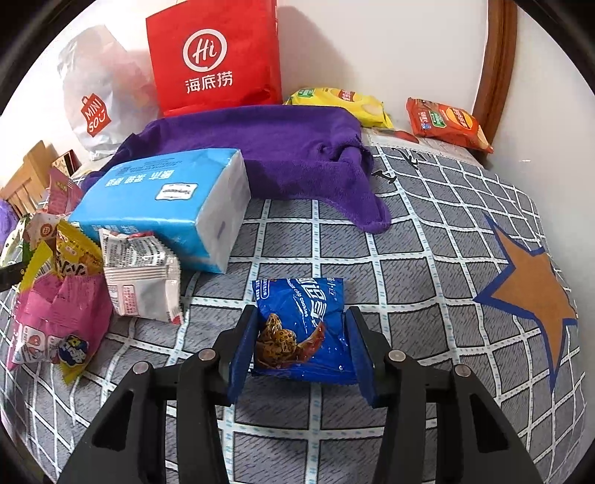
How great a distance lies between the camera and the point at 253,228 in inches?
7.10

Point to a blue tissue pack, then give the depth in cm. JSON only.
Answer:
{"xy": [174, 201], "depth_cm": 11.8}

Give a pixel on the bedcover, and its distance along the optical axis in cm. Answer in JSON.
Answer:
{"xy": [427, 242], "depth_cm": 16.6}

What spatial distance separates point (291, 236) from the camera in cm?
17.4

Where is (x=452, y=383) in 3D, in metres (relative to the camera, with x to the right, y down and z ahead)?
(0.052, 0.045, 0.058)

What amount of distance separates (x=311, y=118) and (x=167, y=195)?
0.27 metres

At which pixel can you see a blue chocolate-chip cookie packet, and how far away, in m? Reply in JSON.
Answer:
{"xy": [301, 328], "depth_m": 0.107}

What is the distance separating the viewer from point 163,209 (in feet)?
0.38

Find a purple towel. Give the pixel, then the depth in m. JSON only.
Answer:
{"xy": [282, 148], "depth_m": 0.260}

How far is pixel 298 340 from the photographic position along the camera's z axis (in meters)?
0.10

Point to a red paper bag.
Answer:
(219,60)

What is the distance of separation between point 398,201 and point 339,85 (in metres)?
0.35

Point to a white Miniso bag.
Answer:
(97, 104)

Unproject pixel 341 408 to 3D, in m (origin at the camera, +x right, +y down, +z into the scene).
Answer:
(0.020, 0.078, 0.095)

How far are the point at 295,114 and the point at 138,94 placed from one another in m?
0.33

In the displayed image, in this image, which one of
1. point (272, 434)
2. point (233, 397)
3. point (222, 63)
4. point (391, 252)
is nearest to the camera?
point (233, 397)

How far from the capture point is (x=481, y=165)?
301mm

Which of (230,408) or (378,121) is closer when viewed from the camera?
(230,408)

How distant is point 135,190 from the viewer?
127 mm

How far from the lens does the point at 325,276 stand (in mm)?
151

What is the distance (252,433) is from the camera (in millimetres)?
86

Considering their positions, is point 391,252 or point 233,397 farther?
point 391,252

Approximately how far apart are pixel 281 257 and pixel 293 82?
1.365ft
